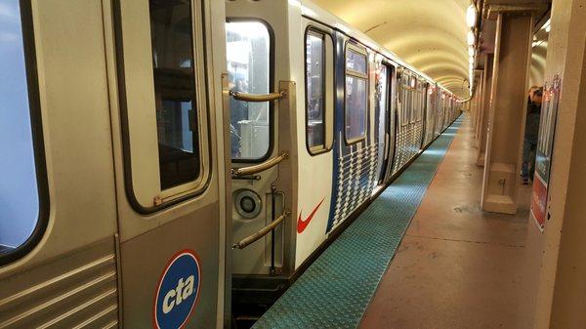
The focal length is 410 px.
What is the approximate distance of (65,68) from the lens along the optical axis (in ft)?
3.93

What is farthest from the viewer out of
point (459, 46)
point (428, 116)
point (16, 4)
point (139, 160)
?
point (459, 46)

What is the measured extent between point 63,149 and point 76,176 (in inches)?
3.6

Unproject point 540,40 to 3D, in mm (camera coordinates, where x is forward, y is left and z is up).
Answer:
(8523, -5165, 2587)

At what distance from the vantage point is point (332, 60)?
3670 millimetres

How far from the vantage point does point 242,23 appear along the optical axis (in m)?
2.93

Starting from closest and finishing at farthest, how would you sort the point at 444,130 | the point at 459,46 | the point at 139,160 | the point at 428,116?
the point at 139,160, the point at 428,116, the point at 459,46, the point at 444,130

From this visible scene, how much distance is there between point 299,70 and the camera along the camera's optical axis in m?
3.08

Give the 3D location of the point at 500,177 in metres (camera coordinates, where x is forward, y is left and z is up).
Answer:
(5.64, -2.86, -0.18)

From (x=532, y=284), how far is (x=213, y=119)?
1.48 m

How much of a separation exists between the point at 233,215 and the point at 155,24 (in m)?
1.80

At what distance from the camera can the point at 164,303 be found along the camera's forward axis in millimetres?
1700

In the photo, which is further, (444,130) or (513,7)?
(444,130)

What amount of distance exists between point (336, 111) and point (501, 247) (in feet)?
7.59

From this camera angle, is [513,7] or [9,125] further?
[513,7]

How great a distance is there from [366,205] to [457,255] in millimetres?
1835

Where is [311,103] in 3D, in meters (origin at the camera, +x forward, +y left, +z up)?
(3.43, -0.15, 0.51)

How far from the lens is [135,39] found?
148cm

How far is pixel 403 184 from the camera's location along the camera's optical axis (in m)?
7.54

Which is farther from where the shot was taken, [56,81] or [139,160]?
[139,160]

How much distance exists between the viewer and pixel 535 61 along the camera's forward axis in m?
14.7

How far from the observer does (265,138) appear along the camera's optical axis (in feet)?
9.94

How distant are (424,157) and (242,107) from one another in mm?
9399
